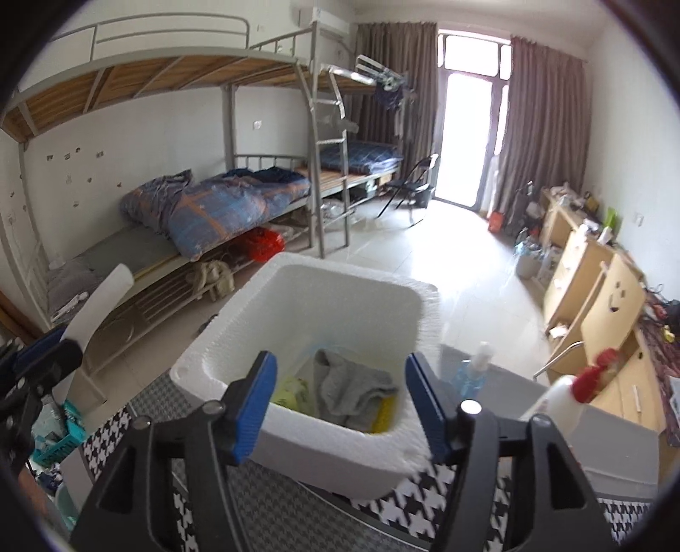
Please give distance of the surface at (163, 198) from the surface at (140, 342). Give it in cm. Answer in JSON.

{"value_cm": 93.6}

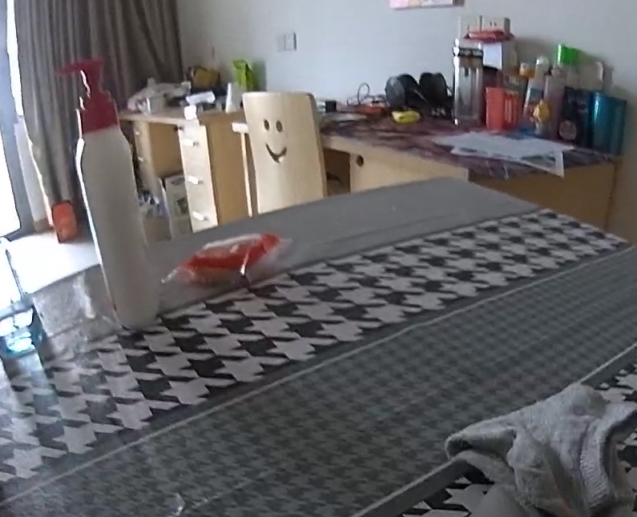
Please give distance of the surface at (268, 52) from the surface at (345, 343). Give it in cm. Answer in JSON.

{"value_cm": 239.5}

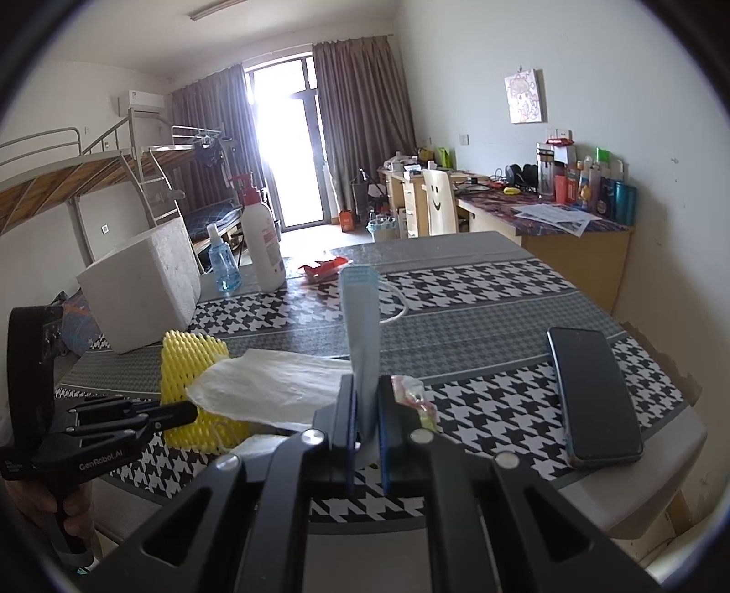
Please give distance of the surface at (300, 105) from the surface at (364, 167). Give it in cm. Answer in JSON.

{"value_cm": 133.1}

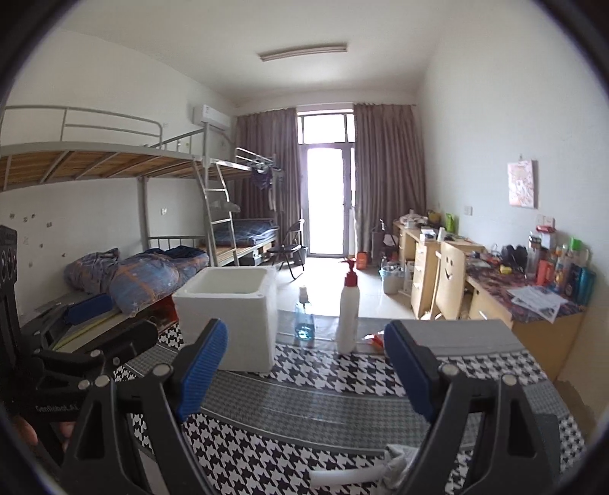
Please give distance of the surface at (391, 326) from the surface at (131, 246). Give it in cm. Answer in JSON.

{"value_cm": 282.1}

